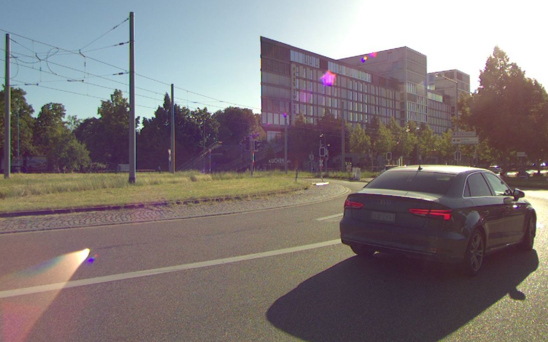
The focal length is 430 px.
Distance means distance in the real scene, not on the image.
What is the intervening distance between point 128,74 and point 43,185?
758 cm

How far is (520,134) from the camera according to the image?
5033cm

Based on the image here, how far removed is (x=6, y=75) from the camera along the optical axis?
23883 mm

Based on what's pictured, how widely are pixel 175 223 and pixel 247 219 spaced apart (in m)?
1.68

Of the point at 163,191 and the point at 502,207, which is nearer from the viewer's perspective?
the point at 502,207

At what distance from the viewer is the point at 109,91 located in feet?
219

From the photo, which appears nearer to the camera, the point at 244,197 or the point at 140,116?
the point at 244,197

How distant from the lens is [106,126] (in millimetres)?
62647

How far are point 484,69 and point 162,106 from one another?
45694mm

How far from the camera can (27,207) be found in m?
10.1

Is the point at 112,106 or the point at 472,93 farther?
the point at 112,106

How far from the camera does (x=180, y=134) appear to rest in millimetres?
69002

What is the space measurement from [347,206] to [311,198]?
8.91m

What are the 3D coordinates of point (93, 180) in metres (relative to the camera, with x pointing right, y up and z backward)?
(-8.23, -0.44, -19.00)

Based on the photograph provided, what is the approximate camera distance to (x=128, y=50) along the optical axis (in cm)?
2134

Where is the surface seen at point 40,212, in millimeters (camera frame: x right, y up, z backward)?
(-5479, -957, -9695)

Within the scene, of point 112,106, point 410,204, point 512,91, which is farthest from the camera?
point 112,106

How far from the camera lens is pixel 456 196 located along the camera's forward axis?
5.92 meters

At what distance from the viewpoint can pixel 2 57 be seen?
78.2ft

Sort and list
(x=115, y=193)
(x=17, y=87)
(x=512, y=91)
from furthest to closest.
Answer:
(x=17, y=87)
(x=512, y=91)
(x=115, y=193)

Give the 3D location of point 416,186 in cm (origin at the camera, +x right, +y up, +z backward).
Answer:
(179, -18, -577)

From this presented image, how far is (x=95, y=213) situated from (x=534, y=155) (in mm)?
74721

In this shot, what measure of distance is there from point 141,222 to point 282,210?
401 cm
